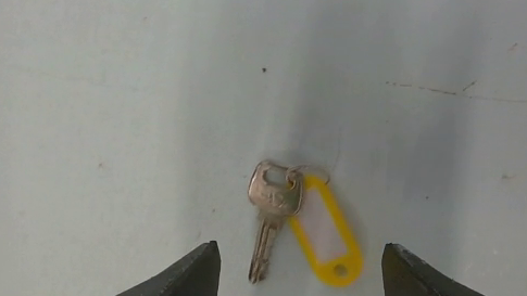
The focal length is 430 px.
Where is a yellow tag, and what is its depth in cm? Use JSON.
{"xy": [324, 234], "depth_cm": 18.7}
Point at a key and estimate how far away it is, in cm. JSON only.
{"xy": [275, 189], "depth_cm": 19.0}
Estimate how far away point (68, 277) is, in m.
0.220
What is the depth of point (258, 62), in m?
0.188
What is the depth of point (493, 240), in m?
0.171
